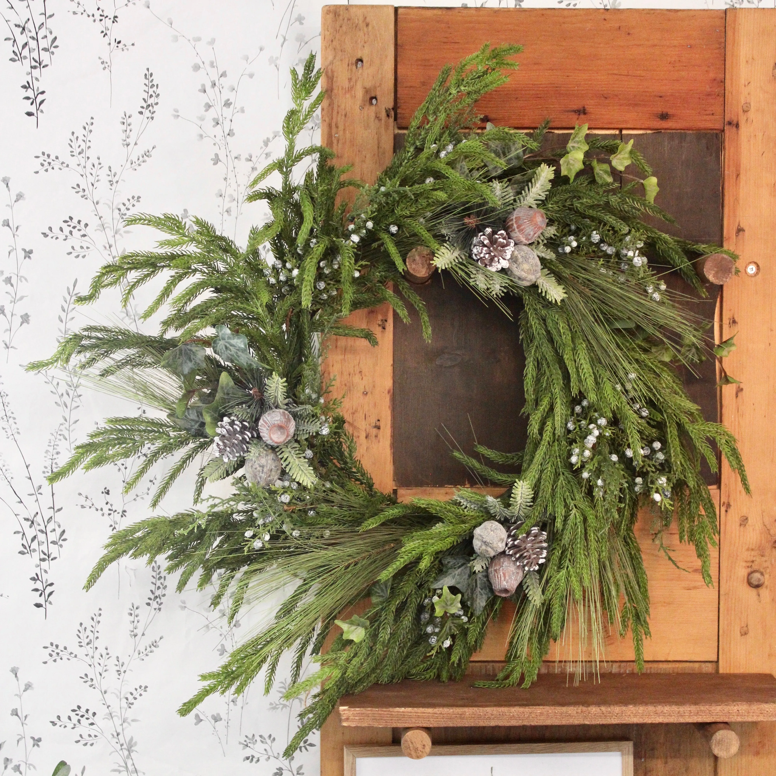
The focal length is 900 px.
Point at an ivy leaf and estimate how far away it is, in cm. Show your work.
Pixel: (220, 403)
Opposite edges: (206, 431), (232, 379)
Size in pixels = sqrt((232 - 206)**2 + (431 - 379)**2) = 58 px
Physical size ~ 5.3 cm
Distance from the camera = focal length * physical size / size in pixels = 900 * 5.3 / 58 = 82.2 cm
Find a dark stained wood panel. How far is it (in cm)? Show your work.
Pixel: (493, 349)
Opposite edges: (393, 449), (719, 182)
Size in pixels = sqrt((719 - 393)**2 + (449 - 182)**2) = 421 px
Physical size ~ 45.1 cm
Distance from the camera = focal length * physical size / size in pixels = 900 * 45.1 / 421 = 96.4 cm
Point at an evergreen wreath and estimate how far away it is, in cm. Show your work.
Pixel: (301, 431)
Opposite edges: (89, 577), (725, 251)
Size in pixels = sqrt((725 - 89)**2 + (577 - 251)**2) = 715 px
Physical size ~ 70.2 cm
Distance from the camera = focal length * physical size / size in pixels = 900 * 70.2 / 715 = 88.4 cm
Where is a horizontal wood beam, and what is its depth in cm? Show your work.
Pixel: (555, 75)
Opposite edges: (397, 52), (722, 75)
Size in pixels = sqrt((722 - 397)**2 + (75 - 52)**2) = 326 px
Physical size ~ 34.8 cm
Distance from the camera = focal length * physical size / size in pixels = 900 * 34.8 / 326 = 96.1 cm
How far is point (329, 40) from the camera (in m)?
0.956
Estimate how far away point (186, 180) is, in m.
1.077
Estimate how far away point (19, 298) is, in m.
1.064
